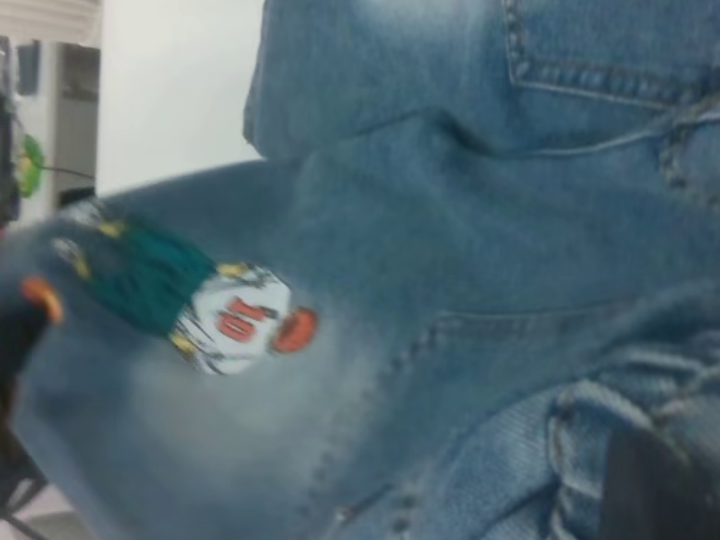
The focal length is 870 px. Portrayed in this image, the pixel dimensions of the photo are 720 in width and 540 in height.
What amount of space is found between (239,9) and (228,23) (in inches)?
0.80

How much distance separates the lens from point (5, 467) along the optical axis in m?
2.060

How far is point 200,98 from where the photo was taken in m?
0.679

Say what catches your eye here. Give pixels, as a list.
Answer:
- ruched band (642, 401)

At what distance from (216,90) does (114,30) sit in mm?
265

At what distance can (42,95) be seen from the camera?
5.387ft

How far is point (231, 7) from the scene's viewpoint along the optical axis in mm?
632

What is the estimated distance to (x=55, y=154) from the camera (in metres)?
1.631

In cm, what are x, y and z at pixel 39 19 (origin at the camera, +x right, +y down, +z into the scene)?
(-36.6, -28.7, 99.8)

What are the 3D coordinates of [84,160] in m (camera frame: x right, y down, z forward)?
(-0.523, -0.208, 1.659)

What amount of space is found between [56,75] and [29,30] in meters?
0.644

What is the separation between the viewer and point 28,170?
166.9 centimetres

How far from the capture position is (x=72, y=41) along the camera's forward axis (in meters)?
1.038

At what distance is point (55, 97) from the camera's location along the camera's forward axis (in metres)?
1.629
